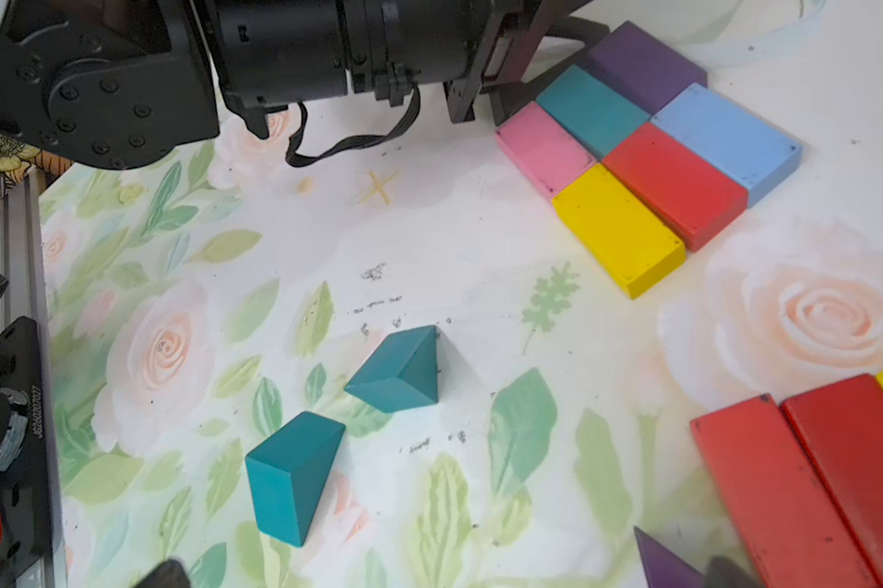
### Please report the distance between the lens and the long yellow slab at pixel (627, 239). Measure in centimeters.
24.1 cm

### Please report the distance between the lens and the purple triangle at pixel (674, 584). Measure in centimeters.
16.7 cm

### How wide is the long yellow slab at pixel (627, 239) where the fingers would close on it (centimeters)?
3.2 cm

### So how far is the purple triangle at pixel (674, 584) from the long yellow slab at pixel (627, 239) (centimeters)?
13.0 cm

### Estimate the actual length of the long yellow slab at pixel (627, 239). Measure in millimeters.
60 mm

